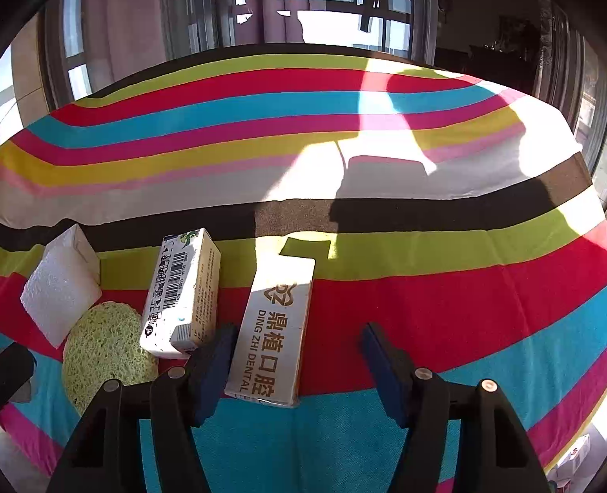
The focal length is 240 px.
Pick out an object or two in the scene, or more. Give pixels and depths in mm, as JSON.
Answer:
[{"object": "barcode box", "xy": [183, 292], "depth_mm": 110}, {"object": "striped cloth", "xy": [421, 311], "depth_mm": 129}, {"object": "white dental box", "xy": [274, 331], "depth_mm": 105}]

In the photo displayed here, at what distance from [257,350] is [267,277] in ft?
0.13

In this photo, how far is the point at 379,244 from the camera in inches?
6.57

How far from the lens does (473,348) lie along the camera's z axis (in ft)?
0.36

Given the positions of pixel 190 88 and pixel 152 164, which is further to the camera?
pixel 190 88

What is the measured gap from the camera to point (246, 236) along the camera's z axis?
0.568 feet

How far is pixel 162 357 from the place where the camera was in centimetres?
9.5

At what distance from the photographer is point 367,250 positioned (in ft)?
0.53

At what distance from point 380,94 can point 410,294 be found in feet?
1.07

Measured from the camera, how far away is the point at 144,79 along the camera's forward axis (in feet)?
1.01

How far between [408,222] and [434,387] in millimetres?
147

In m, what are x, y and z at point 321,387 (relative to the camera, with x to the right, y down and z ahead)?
(0.009, 0.066, 0.101)

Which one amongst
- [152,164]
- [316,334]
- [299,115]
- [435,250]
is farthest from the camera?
[299,115]

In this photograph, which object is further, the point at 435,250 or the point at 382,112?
the point at 382,112

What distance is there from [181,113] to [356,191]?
0.29 metres

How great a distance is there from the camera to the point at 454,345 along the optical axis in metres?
0.11

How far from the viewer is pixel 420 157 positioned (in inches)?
9.75

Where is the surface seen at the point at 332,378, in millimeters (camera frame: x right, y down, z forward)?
(14, 63, 104)
